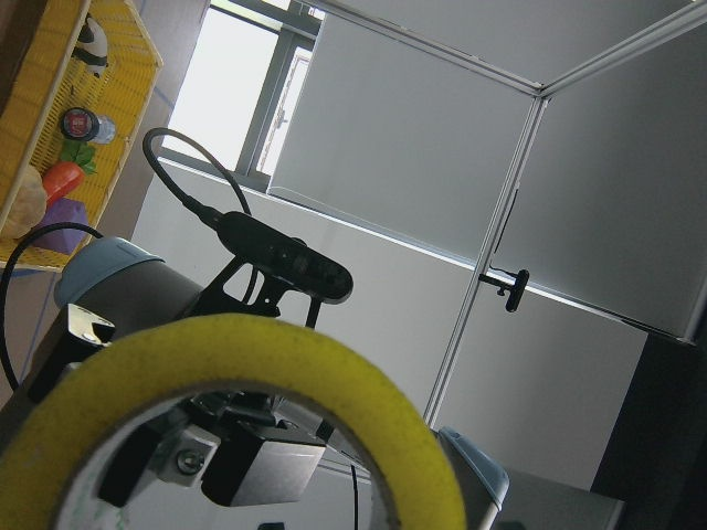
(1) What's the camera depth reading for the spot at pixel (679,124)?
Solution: 2.82 m.
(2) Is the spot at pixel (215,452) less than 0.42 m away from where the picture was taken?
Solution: Yes.
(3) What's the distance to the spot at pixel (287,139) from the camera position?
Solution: 2.56 m.
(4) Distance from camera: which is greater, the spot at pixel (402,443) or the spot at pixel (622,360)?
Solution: The spot at pixel (622,360).
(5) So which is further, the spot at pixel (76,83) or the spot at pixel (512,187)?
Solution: The spot at pixel (512,187).
